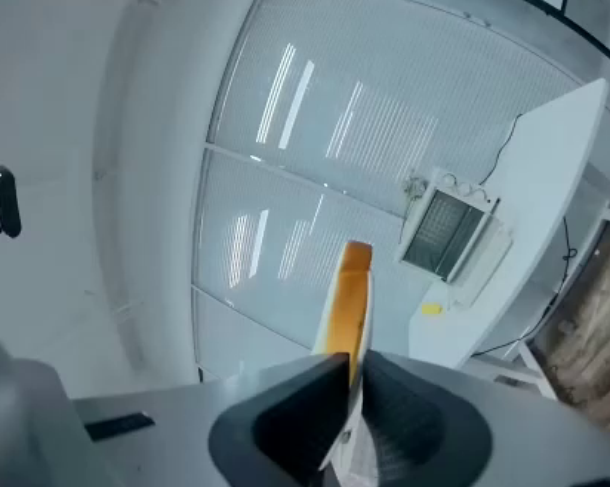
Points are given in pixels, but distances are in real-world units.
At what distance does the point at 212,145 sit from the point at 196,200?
0.41 metres

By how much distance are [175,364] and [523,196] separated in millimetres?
3671

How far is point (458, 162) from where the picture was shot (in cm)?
86.8

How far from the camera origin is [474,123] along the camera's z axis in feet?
2.56

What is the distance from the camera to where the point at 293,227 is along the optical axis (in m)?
1.33

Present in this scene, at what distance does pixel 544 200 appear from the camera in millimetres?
364

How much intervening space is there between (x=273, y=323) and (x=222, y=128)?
1397 millimetres

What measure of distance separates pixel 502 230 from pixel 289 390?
2.298ft

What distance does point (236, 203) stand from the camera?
147.1 centimetres

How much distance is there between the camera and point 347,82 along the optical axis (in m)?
0.98

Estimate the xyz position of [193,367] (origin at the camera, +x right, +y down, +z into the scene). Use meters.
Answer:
(-1.384, 1.461, 2.445)

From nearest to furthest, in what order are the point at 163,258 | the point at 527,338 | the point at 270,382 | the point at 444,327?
the point at 270,382, the point at 444,327, the point at 527,338, the point at 163,258

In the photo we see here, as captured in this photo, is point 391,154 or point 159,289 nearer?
point 391,154

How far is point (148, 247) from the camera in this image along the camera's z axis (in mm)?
2042

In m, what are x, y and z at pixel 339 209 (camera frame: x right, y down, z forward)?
(0.184, -0.184, 1.184)

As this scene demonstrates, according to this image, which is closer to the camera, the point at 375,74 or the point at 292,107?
the point at 375,74

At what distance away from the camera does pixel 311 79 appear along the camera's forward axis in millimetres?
1048

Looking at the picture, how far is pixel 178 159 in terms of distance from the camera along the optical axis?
5.137 ft

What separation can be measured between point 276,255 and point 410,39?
143.5cm

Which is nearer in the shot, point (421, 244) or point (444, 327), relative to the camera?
point (444, 327)

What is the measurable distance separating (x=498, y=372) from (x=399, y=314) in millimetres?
623

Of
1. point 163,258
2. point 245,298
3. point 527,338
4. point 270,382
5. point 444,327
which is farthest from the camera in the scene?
point 163,258

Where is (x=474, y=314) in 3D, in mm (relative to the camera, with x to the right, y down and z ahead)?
(496, 219, 529)
